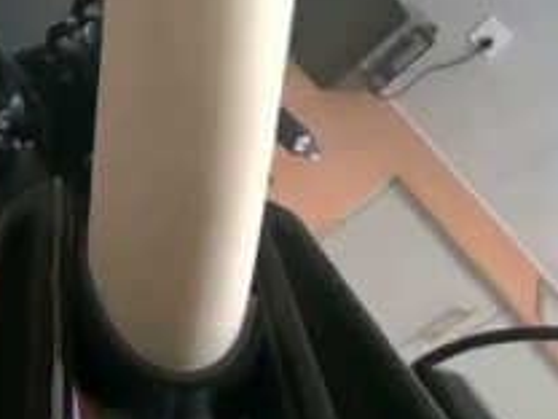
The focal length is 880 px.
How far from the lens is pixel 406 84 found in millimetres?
2014

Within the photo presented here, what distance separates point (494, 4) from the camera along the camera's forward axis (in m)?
1.96

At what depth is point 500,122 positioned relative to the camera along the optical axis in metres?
1.98

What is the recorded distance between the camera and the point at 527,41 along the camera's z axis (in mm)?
1948
